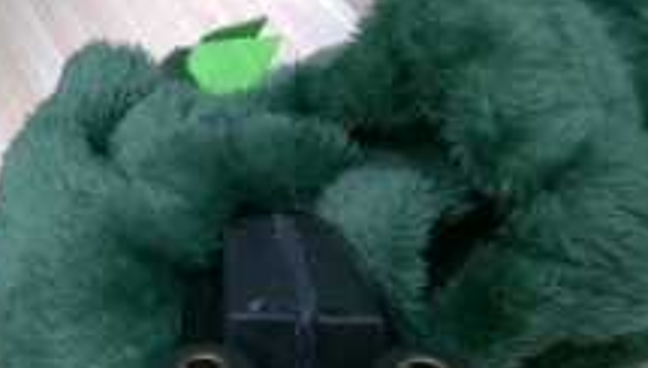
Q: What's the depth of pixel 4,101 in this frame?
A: About 5.9in.
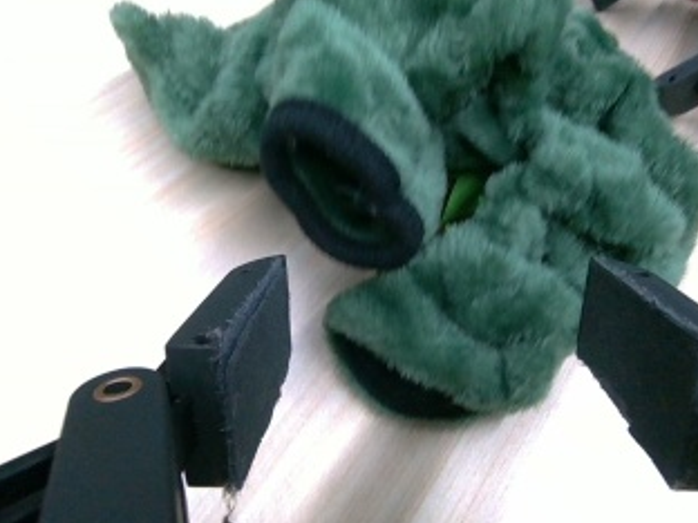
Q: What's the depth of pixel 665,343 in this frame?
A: About 2.8in.
